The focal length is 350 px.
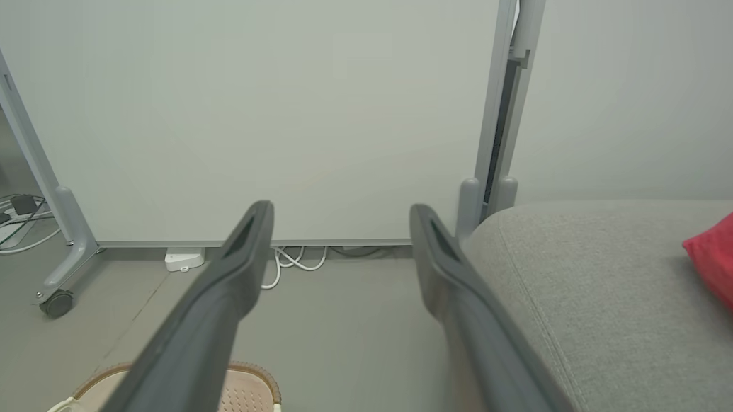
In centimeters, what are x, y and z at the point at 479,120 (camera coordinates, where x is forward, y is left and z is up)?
(69.2, -22.1, 16.9)

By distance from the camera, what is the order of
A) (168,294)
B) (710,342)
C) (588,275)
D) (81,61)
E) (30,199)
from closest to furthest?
(710,342), (588,275), (81,61), (168,294), (30,199)

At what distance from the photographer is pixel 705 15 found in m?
0.58

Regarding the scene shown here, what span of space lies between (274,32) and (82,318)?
749mm

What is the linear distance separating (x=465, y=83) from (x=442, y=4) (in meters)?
0.14

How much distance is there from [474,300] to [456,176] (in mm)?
707

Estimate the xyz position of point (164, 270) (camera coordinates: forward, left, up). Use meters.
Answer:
(0.862, 0.522, -0.168)

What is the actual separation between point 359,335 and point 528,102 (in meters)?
0.57

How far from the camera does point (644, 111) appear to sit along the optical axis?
2.217ft

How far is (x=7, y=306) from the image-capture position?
2.468ft

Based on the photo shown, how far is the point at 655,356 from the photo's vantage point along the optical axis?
0.865ft

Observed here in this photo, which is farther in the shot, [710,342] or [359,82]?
[359,82]

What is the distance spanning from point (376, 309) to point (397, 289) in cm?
7.6

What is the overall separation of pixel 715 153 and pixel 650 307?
2.176ft

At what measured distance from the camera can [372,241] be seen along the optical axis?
2.786 feet

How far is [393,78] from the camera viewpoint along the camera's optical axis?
2.122 ft

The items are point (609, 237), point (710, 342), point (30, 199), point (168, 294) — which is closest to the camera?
point (710, 342)

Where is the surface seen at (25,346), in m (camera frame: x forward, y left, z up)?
(0.664, 0.718, -0.299)

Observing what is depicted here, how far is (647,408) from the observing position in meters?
0.24

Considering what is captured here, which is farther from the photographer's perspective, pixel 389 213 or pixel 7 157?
pixel 7 157

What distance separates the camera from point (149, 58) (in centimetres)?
61.6

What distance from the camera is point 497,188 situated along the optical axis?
0.77 metres

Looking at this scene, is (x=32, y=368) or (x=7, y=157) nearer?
(x=32, y=368)
